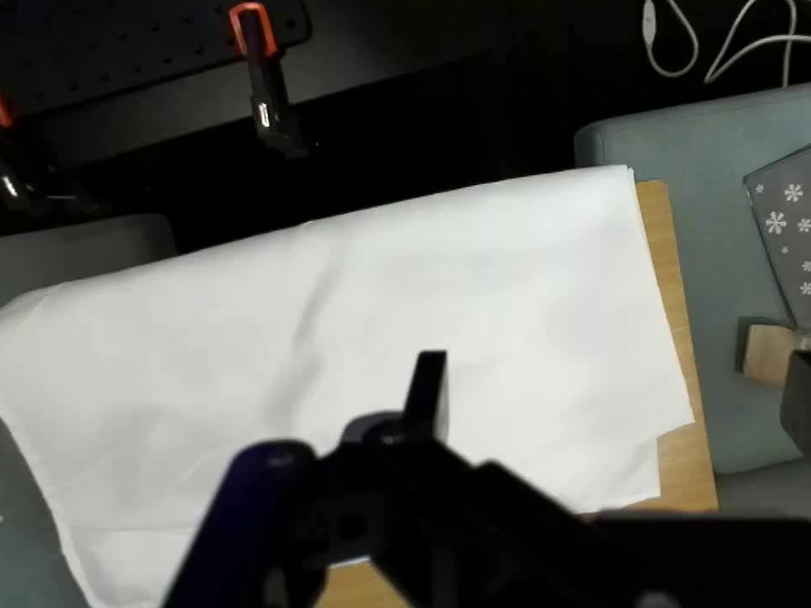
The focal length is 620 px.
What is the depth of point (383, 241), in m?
0.625
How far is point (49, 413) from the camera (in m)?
0.614
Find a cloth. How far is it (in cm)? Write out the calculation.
Pixel: (492, 278)
Opposite edges: (25, 459), (666, 320)
Size in pixels = sqrt((666 - 25)^2 + (459 - 320)^2) = 656 px
Real size: about 67.1 cm
Depth = focal length * real size / size in pixels = 620 * 67.1 / 656 = 63.4 cm
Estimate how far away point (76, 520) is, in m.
0.641
